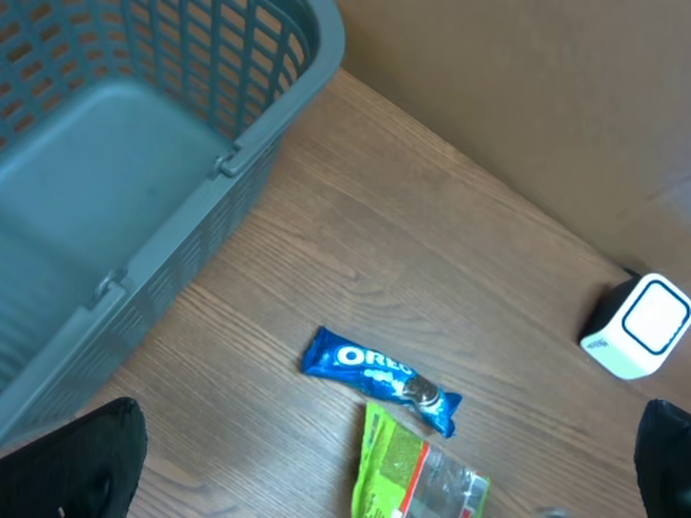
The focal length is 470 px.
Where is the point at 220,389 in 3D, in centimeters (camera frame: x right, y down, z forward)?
(-13.2, 14.0, 51.5)

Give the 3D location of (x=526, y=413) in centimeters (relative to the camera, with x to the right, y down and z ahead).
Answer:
(23.2, 19.9, 57.8)

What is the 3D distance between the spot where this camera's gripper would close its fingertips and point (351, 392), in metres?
0.463

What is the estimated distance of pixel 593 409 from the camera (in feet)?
1.969

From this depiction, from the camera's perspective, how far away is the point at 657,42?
16.91 inches

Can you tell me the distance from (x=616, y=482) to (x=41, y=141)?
80.8cm

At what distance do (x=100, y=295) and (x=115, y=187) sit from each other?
1.066ft

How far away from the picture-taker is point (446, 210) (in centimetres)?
64.7

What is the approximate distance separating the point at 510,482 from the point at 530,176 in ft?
1.356

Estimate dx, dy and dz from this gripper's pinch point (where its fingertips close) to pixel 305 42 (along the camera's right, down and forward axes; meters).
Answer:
(-0.038, -0.205, 0.277)

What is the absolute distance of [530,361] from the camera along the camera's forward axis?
0.602 metres

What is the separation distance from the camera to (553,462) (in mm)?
565

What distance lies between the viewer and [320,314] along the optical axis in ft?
1.848

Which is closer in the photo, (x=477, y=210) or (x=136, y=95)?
(x=136, y=95)

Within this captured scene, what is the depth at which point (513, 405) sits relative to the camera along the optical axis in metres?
0.578

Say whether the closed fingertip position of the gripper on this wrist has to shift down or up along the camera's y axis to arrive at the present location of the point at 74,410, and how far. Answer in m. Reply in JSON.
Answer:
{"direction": "down", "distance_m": 0.105}

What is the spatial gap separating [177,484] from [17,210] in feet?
1.085

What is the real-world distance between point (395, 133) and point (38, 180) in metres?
0.437

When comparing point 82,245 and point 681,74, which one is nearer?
point 681,74

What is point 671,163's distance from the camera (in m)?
0.514

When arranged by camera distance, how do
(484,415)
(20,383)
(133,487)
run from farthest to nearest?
(484,415)
(20,383)
(133,487)

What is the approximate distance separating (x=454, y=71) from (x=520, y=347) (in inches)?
14.77

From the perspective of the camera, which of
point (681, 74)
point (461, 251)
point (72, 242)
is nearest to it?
point (681, 74)

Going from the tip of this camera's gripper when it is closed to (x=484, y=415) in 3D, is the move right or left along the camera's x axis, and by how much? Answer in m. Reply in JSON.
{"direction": "right", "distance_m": 0.166}

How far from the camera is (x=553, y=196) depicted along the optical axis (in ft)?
2.169

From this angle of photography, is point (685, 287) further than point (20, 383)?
Yes

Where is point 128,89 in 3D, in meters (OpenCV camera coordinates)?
(-0.256, -0.202, 0.579)
